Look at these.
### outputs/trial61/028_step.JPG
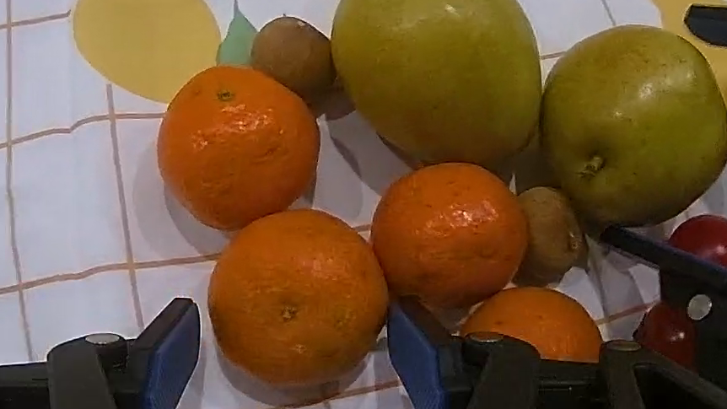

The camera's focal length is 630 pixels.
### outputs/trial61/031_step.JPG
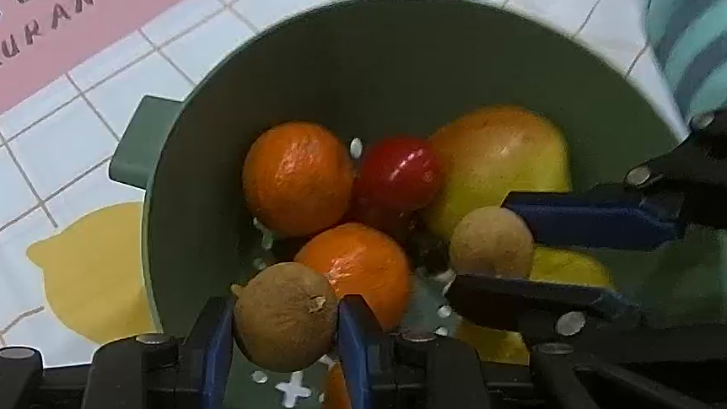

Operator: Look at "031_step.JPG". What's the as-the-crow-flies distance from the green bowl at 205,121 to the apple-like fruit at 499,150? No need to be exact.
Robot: The green bowl at 205,121 and the apple-like fruit at 499,150 are 11 cm apart.
